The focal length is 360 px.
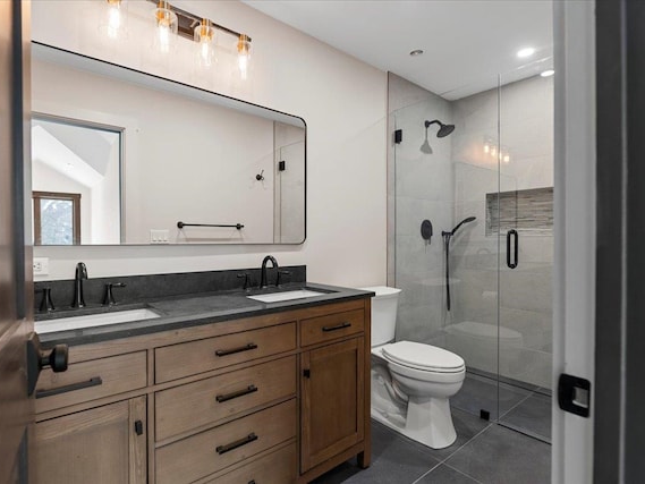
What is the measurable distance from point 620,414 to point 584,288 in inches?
6.5

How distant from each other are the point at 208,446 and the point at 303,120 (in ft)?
6.15

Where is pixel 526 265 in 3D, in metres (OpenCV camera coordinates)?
(1.52, 0.18, 2.73)

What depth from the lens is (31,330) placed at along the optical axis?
635 millimetres

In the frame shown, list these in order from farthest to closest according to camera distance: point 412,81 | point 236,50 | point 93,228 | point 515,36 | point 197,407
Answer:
point 412,81 → point 515,36 → point 236,50 → point 93,228 → point 197,407

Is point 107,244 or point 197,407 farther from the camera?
point 107,244

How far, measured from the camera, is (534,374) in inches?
108

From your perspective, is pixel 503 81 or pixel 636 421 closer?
pixel 636 421

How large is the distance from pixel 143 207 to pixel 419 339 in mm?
2340

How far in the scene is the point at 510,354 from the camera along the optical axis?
282 cm

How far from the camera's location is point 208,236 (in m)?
1.92

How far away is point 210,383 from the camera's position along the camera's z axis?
1317 millimetres

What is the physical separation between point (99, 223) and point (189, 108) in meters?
0.75

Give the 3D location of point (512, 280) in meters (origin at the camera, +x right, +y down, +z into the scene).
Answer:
(1.45, 0.30, 2.80)

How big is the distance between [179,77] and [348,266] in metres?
1.59

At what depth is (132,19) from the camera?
1661mm

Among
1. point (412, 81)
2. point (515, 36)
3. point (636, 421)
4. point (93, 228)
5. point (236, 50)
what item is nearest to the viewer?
point (636, 421)

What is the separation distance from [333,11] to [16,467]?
7.85ft

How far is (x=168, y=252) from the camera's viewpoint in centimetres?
178

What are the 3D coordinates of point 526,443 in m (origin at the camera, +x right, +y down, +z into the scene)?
(1.21, 1.20, 2.17)

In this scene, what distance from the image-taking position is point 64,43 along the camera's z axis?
148 centimetres

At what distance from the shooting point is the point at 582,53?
52 centimetres

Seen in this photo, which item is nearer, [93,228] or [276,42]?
[93,228]
